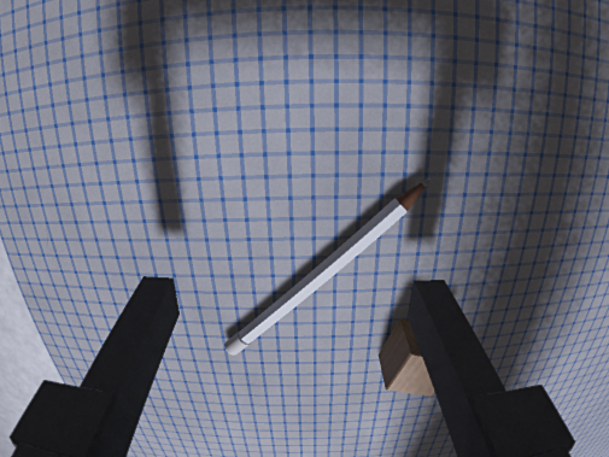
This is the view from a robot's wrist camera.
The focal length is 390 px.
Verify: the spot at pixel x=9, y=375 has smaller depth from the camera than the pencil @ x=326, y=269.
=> no
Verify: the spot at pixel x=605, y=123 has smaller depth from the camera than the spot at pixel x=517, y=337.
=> yes
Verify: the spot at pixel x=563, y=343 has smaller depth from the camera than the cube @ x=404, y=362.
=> no
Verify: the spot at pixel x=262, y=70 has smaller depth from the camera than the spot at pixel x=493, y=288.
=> yes
